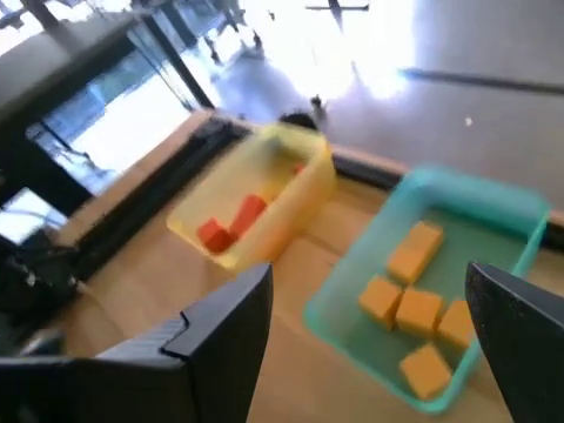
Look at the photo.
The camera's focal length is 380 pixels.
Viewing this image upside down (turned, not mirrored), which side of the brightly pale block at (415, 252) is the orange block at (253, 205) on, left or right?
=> Right.
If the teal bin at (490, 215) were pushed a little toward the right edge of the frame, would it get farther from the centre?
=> Yes.
